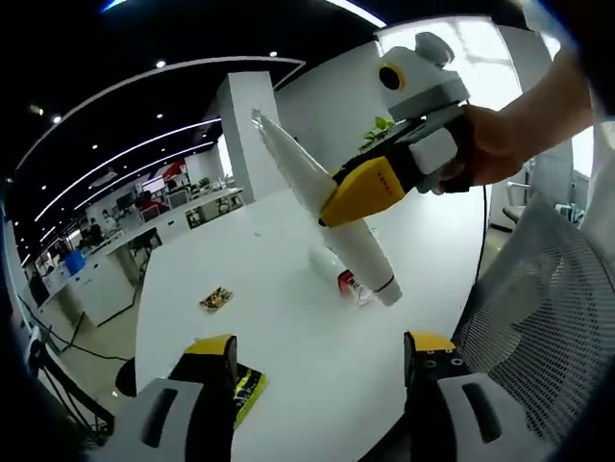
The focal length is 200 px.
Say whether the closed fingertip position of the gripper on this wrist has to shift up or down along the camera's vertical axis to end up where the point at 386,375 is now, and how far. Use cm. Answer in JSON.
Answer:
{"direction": "down", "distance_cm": 9.5}

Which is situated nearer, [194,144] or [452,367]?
[452,367]

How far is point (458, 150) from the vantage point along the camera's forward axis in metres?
0.099

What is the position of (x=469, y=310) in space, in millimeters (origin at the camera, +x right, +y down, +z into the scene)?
(220, 97, 221)

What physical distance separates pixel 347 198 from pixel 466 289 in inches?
11.24

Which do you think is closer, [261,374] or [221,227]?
[261,374]

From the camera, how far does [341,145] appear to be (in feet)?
9.313

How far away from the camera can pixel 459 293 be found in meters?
0.253

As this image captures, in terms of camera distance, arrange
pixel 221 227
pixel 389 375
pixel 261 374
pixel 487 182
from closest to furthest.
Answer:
1. pixel 487 182
2. pixel 389 375
3. pixel 261 374
4. pixel 221 227

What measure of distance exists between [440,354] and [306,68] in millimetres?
3904

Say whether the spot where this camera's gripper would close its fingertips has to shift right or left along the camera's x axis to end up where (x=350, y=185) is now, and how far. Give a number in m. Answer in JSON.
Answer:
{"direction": "right", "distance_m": 0.020}

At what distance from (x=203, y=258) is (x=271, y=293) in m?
0.351

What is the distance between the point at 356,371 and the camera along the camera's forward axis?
0.639 feet

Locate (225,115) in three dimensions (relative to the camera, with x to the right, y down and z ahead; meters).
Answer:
(-1.375, -1.893, 2.369)

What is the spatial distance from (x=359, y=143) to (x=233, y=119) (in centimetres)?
180.9

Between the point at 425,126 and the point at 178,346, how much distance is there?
42.8cm

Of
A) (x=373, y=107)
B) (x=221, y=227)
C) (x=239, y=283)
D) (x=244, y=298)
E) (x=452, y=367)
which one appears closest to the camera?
(x=452, y=367)

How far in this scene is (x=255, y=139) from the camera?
2.462 m

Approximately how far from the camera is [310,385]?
0.188 meters

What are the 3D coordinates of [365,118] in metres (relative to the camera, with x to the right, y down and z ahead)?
(0.666, -1.715, 2.377)

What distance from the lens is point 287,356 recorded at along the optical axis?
9.05 inches

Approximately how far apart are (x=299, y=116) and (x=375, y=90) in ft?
4.998

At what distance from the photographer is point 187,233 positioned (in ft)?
3.040

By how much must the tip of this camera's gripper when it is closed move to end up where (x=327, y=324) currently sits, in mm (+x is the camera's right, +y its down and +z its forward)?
(16, 64, 145)

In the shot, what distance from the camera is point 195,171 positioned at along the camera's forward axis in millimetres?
4662

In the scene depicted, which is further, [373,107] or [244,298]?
[373,107]

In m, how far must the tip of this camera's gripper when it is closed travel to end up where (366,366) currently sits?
0.131
